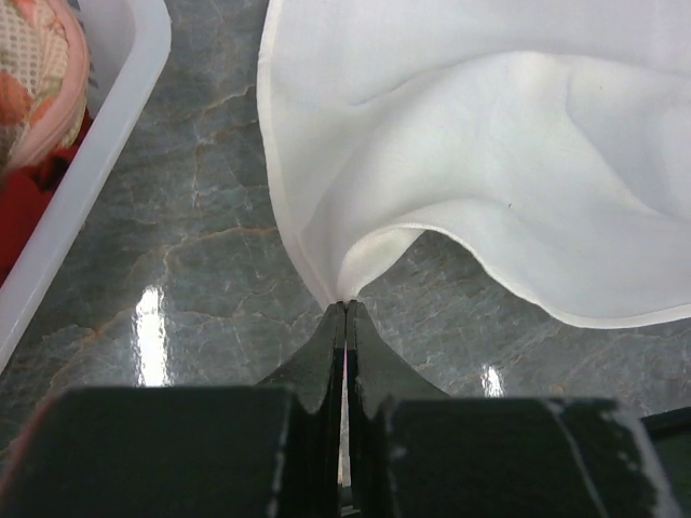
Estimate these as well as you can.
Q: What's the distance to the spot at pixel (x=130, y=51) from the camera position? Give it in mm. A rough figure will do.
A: 178
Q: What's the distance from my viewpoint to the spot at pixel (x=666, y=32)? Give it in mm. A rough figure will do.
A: 364
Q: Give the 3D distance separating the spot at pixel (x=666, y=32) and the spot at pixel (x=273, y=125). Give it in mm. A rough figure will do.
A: 351
